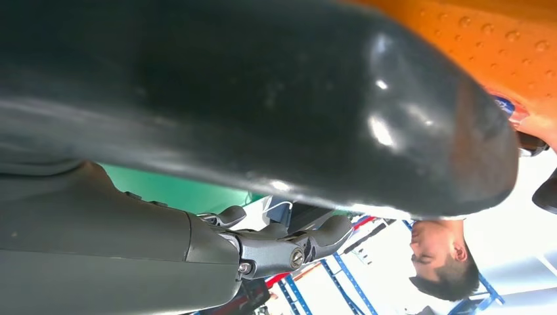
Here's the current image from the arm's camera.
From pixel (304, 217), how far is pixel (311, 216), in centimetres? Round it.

3 cm

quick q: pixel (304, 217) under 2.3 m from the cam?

yes

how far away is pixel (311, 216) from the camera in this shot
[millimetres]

1168 mm

